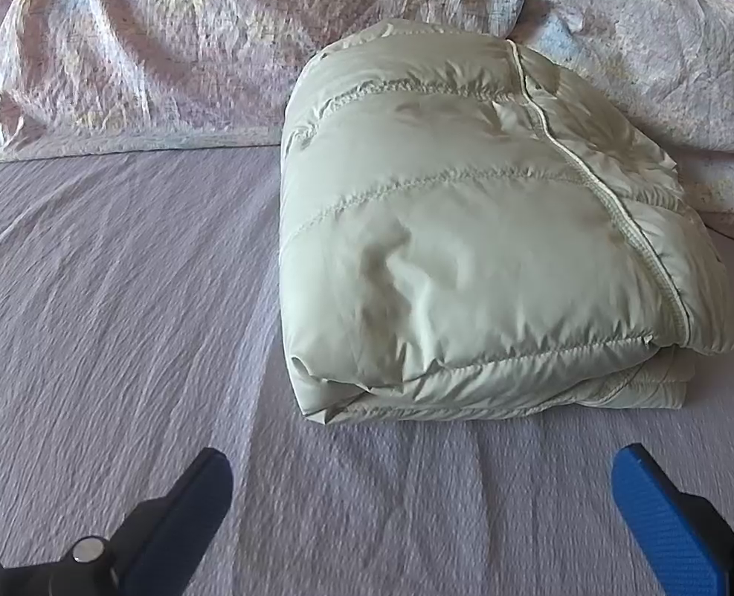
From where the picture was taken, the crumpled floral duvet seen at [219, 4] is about 32 centimeters away.
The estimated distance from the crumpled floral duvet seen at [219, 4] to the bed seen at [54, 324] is 28 centimeters.
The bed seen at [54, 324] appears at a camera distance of 25 centimeters.
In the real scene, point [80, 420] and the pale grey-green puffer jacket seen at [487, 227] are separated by 25 centimeters, point to point.
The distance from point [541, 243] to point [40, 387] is 30 centimeters.
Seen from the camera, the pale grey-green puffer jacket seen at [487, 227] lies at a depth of 23 centimeters.
